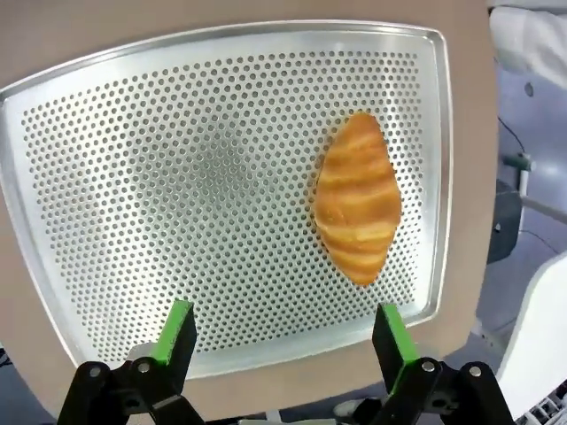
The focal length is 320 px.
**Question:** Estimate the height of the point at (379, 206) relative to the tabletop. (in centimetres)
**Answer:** approximately 5.0 cm

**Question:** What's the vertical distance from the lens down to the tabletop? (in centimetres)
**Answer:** approximately 25.1 cm

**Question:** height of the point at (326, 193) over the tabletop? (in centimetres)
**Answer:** approximately 2.8 cm

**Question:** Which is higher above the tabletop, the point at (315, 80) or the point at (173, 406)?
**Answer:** the point at (173, 406)

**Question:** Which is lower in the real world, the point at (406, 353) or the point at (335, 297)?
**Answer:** the point at (335, 297)

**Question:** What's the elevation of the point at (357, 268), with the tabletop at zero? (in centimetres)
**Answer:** approximately 3.6 cm

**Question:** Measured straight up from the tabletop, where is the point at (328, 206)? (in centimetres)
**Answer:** approximately 3.2 cm

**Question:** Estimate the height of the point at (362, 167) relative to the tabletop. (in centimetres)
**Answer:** approximately 3.8 cm

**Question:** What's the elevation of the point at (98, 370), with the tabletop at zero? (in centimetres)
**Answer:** approximately 18.1 cm

